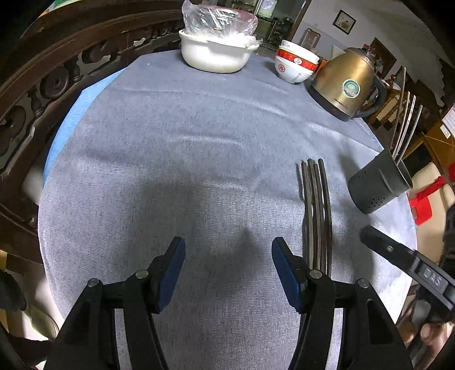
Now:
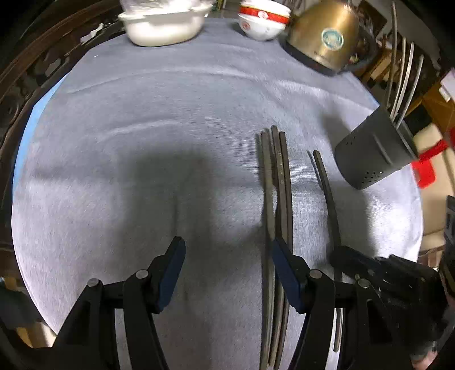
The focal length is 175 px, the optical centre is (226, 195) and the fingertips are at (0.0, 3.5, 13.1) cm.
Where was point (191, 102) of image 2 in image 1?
[247, 130]
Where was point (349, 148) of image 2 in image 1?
[360, 180]
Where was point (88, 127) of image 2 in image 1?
[153, 126]
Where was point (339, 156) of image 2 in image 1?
[351, 187]
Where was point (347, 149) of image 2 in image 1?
[358, 181]
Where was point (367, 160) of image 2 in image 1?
[373, 189]
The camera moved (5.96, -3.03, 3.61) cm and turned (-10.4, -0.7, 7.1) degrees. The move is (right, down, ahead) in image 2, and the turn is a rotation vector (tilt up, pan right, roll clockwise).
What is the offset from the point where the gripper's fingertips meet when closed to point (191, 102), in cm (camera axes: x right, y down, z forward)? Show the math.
In image 1: (247, 130)
Lens distortion: too large to triangulate
Depth ≈ 17.7 cm
Right of the camera ≈ -4.0 cm
Down from the camera ≈ -10.6 cm
Offset = (right, down, depth) - fingertips = (-4.0, -10.6, 17.7) - (0.0, 3.5, 13.1) = (-4.0, -14.1, 4.6) cm
Is that point where the fingertips would close? no
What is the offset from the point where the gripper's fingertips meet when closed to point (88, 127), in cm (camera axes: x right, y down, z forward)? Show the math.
In image 1: (153, 126)
Lens distortion: too large to triangulate
Depth ≈ 14.3 cm
Right of the camera ≈ -15.9 cm
Down from the camera ≈ -7.9 cm
Offset = (right, down, depth) - fingertips = (-15.9, -7.9, 14.3) - (0.0, 3.5, 13.1) = (-15.9, -11.4, 1.2) cm
Is that point where the fingertips would close? no
